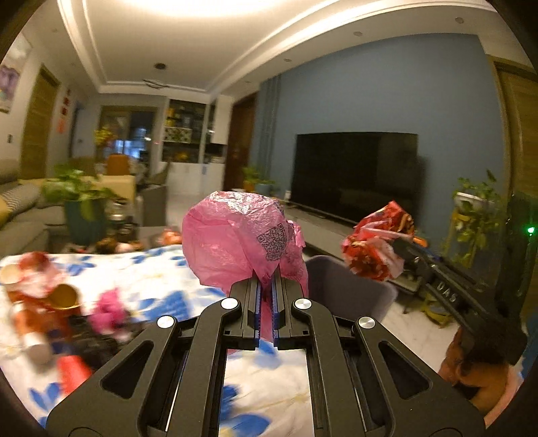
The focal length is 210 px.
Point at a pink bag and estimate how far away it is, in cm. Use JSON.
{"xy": [234, 234], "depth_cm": 10.2}
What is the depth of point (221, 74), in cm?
321.9
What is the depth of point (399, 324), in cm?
95.9
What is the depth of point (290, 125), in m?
2.594
